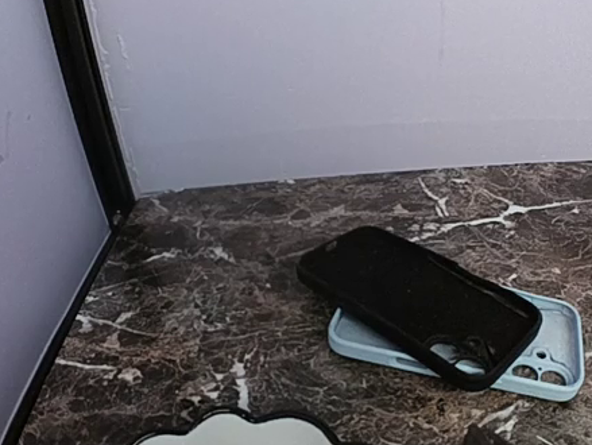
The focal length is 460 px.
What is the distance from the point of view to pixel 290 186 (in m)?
0.444

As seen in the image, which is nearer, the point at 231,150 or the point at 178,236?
the point at 178,236

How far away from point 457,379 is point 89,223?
388 millimetres

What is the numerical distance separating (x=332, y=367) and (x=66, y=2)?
15.54 inches

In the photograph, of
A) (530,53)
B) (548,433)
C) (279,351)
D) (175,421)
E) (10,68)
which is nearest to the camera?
(548,433)

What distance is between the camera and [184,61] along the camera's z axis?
426 mm

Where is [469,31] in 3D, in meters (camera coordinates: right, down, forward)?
(0.171, -0.184, 0.404)

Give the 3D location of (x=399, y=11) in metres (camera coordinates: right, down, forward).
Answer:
(0.100, -0.197, 0.397)

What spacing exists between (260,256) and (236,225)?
5.2 cm

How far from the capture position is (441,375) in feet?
0.725

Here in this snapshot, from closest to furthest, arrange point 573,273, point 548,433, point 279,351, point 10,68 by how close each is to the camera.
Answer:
1. point 548,433
2. point 279,351
3. point 573,273
4. point 10,68

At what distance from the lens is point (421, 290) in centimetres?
27.3

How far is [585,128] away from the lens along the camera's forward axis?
450 mm

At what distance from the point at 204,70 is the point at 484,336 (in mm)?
346

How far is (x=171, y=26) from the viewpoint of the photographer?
40.8cm

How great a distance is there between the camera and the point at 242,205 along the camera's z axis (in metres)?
0.424

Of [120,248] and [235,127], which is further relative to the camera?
[235,127]

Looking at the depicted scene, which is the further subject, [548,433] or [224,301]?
[224,301]

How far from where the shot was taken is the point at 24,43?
340mm

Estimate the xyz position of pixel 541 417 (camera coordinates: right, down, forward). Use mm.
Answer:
(131, 101, 206)

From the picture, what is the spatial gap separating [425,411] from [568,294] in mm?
140

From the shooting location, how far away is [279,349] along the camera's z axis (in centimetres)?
27.1

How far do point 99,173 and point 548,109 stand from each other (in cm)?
49.2
